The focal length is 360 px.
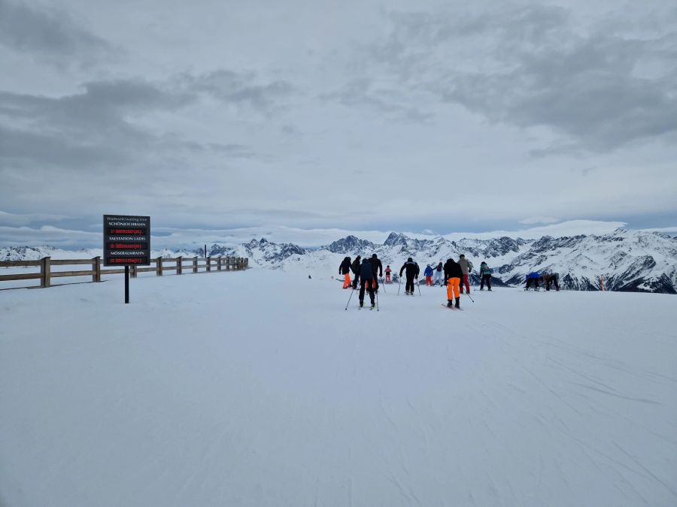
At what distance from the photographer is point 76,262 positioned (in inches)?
678

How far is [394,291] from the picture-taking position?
81.2 ft

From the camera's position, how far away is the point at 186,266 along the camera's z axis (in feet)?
94.6

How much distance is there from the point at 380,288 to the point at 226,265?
21649 millimetres

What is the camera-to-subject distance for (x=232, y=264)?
146 feet

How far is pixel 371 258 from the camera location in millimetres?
15289

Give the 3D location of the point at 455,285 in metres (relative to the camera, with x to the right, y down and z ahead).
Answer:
(4.57, 1.26, 14.22)

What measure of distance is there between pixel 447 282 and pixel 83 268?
4376 centimetres

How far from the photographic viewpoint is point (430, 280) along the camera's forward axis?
2817 cm

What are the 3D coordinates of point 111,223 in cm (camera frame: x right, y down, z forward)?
(-902, -120, 1447)

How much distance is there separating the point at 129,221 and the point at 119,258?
1546 millimetres

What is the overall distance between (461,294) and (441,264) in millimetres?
6091

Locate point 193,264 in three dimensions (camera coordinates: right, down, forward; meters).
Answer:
(-12.15, 0.95, 30.52)

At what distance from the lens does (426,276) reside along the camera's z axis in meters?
28.4

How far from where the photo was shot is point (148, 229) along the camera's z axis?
1513cm

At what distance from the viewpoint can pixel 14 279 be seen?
1377 cm

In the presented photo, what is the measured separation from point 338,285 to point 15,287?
18.3 m
